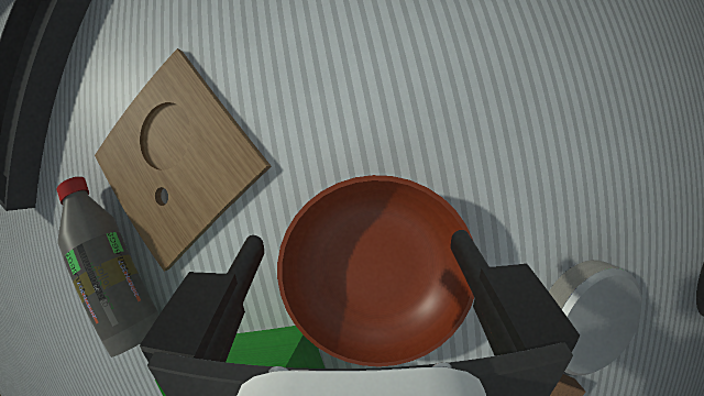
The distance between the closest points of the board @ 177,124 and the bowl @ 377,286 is 0.045 meters.
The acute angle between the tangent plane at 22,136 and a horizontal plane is 90°.
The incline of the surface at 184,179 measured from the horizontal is 0°.
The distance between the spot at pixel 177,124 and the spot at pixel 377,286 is 0.192 meters.
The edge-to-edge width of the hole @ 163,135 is 0.053 meters.
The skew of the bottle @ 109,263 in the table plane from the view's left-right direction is 62°.
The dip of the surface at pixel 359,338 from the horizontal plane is 50°.
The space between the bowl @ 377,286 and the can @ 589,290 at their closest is 0.066 meters.
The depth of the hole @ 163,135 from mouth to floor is 0.005 meters.
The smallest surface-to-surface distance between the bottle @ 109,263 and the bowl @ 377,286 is 0.119 meters.
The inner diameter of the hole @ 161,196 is 0.014 meters.
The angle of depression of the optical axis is 83°.
